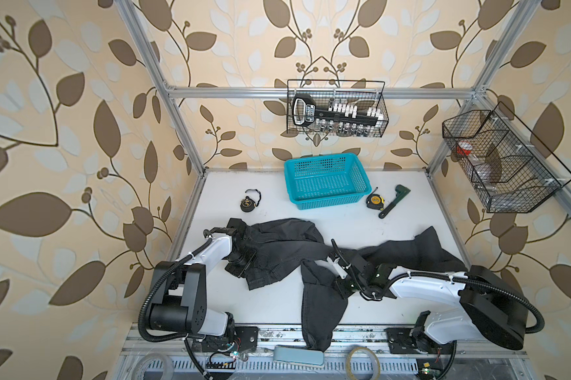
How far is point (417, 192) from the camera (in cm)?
114.6
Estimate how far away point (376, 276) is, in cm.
64.4
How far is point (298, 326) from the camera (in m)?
0.785
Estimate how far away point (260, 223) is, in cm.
103.6
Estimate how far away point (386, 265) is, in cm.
65.1
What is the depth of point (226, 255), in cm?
64.1
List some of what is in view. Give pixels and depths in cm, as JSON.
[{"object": "teal plastic basket", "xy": [327, 180], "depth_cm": 119.2}, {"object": "yellow black tape measure", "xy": [375, 201], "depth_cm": 106.9}, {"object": "dark green pipe wrench", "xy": [402, 191], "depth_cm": 112.5}]
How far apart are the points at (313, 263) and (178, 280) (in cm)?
47.4
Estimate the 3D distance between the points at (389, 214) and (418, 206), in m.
0.146
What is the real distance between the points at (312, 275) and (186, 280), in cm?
49.1
